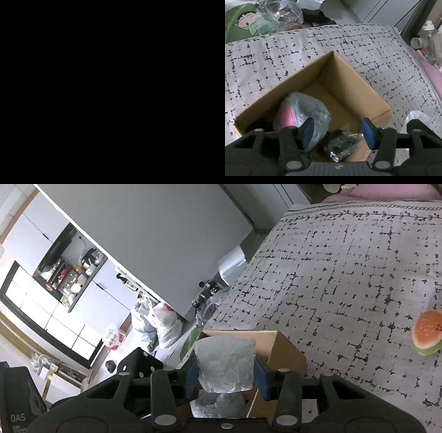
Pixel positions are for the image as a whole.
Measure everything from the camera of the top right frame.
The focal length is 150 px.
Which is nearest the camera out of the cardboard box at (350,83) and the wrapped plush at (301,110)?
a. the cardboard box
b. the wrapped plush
b.
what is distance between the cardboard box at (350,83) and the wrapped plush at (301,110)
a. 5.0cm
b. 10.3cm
b.
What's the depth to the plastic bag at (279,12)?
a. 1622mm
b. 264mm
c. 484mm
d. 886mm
d.
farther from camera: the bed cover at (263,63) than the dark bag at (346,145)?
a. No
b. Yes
b.
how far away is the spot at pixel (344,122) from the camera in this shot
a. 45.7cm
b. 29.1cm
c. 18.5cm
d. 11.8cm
b.
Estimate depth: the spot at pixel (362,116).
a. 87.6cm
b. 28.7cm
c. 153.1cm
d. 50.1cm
b.
